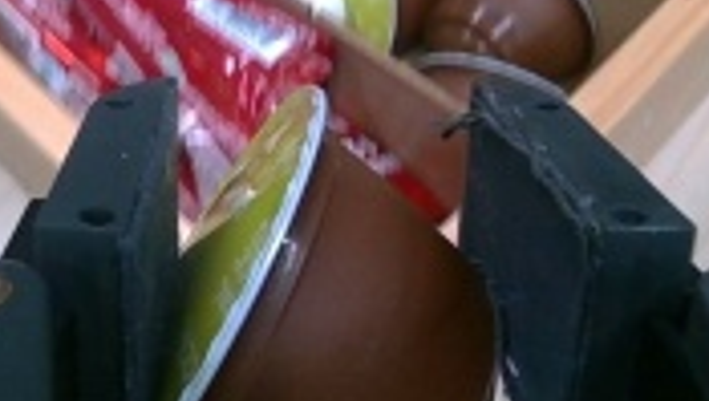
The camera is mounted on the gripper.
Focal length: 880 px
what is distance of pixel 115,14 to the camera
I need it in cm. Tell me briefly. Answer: The photo places pixel 115,14 at a depth of 23.4 cm.
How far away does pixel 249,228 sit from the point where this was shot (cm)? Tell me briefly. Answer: The camera depth at pixel 249,228 is 8.7 cm.
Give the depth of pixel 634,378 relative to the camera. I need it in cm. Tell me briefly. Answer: The camera depth at pixel 634,378 is 8.4 cm.
